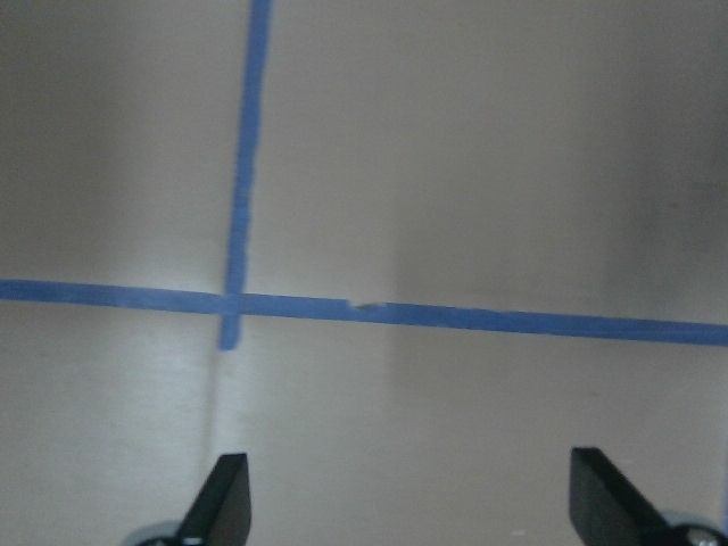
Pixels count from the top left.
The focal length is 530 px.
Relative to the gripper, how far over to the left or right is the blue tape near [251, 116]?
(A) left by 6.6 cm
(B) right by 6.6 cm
A
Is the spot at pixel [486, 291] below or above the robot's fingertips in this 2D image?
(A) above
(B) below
A
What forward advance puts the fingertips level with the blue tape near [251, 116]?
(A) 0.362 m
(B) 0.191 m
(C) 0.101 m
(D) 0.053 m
C
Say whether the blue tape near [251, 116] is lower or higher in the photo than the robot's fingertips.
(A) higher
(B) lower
A
